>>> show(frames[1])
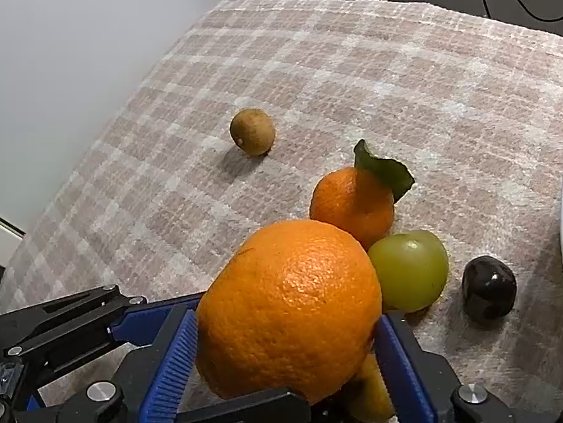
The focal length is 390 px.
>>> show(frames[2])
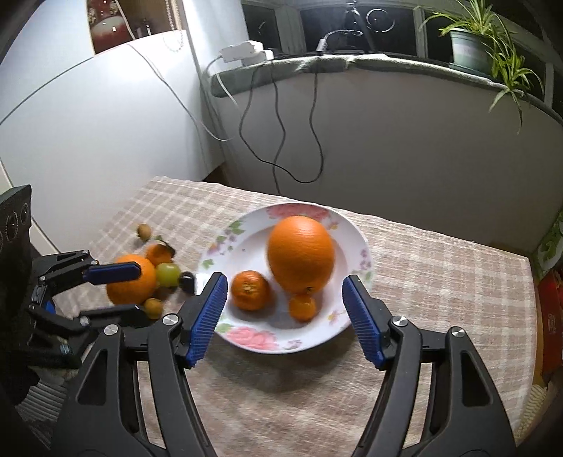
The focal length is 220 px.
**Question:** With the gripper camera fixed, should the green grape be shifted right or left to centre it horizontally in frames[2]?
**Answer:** right

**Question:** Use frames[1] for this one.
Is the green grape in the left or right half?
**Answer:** right

